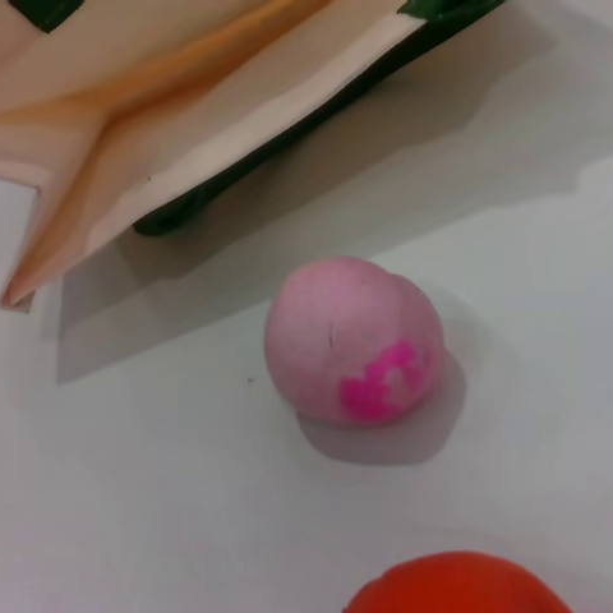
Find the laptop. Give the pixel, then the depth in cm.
I can't find the laptop in this picture.

